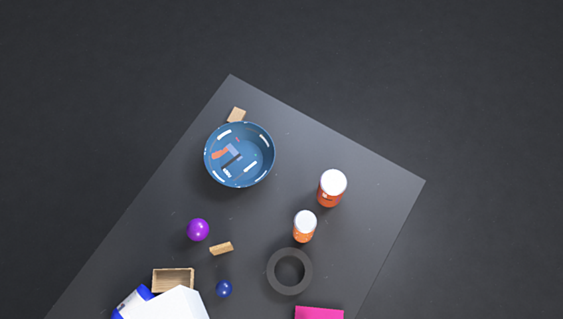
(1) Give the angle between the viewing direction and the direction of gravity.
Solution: 21 deg
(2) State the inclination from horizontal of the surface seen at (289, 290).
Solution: 1 deg
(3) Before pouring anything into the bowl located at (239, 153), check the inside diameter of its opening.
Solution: 18.5 cm
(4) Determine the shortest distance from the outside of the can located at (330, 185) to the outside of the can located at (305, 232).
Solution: 6.3 cm
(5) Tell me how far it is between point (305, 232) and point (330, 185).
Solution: 13.2 cm
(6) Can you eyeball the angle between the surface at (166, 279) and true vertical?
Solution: 90 deg
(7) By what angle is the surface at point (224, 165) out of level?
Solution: 0 deg
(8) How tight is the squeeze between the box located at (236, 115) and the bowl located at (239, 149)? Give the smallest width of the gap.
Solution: 2.3 cm
